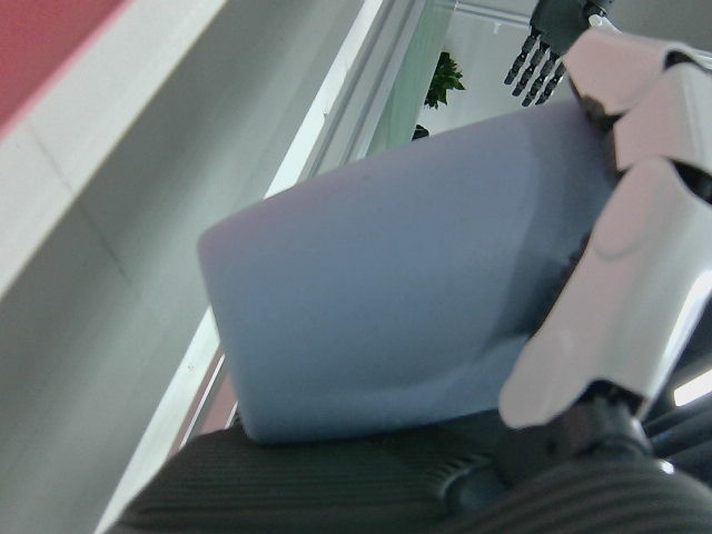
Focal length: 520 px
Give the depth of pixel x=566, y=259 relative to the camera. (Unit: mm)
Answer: about 121 mm
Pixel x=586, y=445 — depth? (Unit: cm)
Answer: about 9 cm
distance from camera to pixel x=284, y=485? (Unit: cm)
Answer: about 10 cm
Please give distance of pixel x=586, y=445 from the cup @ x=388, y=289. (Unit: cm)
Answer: about 5 cm
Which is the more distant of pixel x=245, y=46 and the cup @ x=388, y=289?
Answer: pixel x=245, y=46
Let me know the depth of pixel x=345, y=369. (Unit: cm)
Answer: about 12 cm
